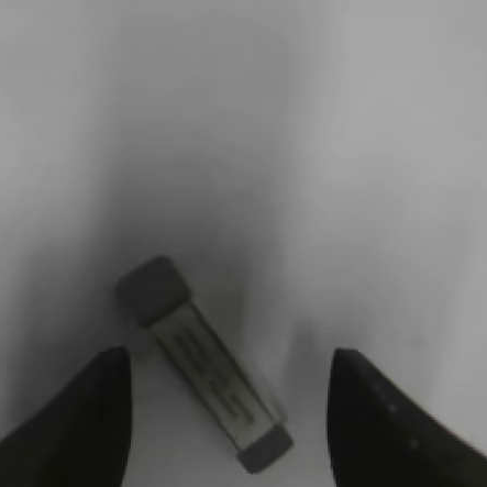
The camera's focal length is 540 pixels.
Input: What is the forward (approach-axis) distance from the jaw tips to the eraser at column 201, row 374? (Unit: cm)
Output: About 2.0 cm along the axis.
